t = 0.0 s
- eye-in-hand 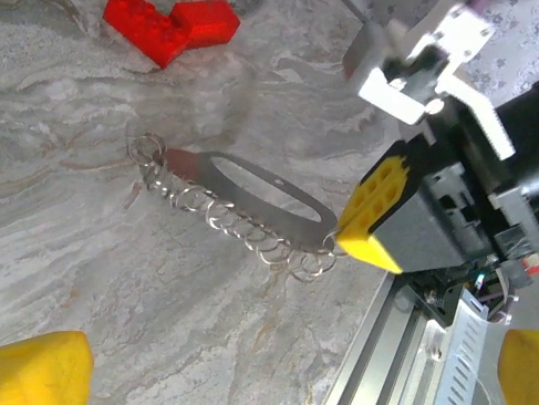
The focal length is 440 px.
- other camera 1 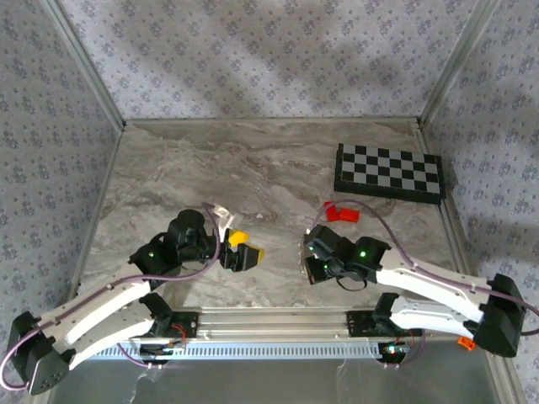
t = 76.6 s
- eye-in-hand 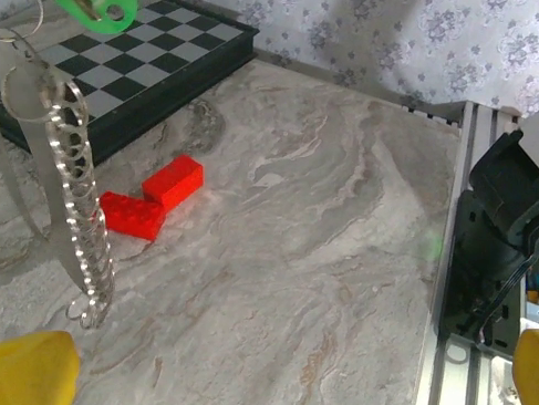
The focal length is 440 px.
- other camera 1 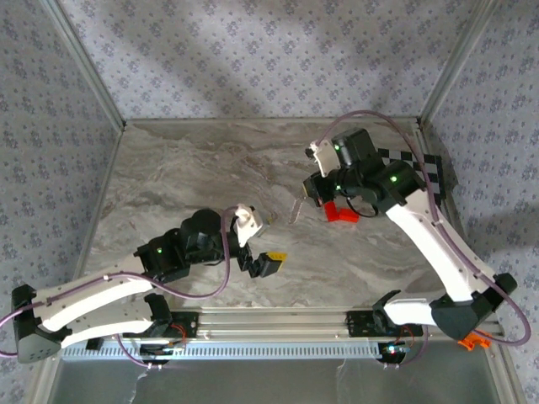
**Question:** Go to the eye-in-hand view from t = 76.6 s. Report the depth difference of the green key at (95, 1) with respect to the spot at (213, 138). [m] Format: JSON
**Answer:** {"estimate_m": -0.392}

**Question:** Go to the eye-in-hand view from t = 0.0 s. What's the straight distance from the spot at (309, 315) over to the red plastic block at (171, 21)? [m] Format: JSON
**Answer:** {"estimate_m": 0.270}

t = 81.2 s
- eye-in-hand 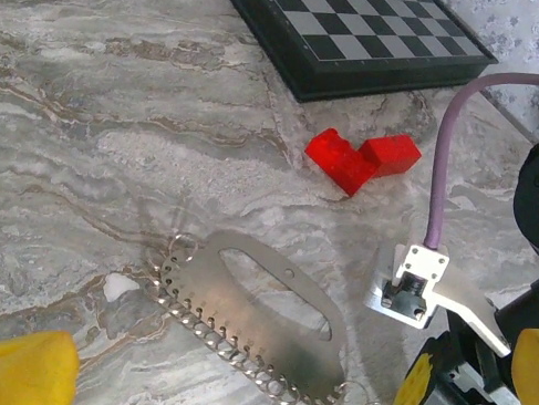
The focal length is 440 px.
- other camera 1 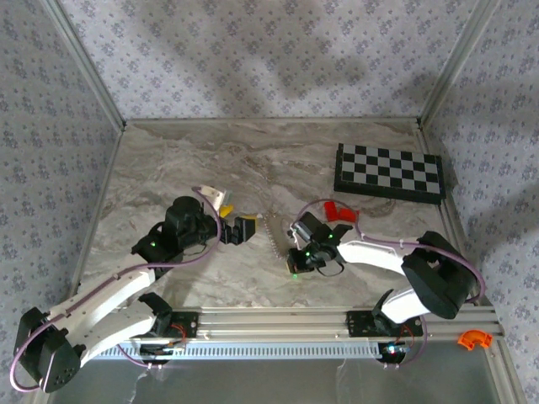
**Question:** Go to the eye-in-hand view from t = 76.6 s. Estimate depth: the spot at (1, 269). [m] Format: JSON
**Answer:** {"estimate_m": 0.393}

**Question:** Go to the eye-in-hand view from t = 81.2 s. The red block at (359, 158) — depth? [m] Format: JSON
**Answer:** {"estimate_m": 0.408}

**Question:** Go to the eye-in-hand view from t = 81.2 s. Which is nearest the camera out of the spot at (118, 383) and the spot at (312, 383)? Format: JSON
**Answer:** {"estimate": "spot at (118, 383)"}

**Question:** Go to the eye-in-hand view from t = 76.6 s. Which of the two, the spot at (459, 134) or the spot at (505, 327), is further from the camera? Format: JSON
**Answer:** {"estimate": "spot at (459, 134)"}

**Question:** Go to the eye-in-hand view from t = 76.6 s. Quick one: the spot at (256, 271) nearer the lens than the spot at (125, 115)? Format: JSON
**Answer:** {"estimate": true}

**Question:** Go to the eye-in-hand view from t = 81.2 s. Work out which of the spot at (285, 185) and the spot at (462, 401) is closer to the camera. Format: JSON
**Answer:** {"estimate": "spot at (462, 401)"}

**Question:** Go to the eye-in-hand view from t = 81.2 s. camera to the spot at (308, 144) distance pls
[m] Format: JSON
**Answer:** {"estimate_m": 0.427}

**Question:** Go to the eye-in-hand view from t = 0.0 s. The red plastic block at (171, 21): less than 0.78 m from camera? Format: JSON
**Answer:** {"estimate": true}

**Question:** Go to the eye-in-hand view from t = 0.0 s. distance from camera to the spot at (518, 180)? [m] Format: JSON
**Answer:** {"estimate_m": 0.195}

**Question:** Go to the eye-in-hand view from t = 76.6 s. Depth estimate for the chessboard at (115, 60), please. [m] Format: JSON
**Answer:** {"estimate_m": 0.563}

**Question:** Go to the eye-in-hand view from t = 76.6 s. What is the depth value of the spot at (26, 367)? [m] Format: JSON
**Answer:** {"estimate_m": 0.081}

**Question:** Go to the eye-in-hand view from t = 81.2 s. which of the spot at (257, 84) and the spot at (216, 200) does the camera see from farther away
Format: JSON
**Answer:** {"estimate": "spot at (257, 84)"}

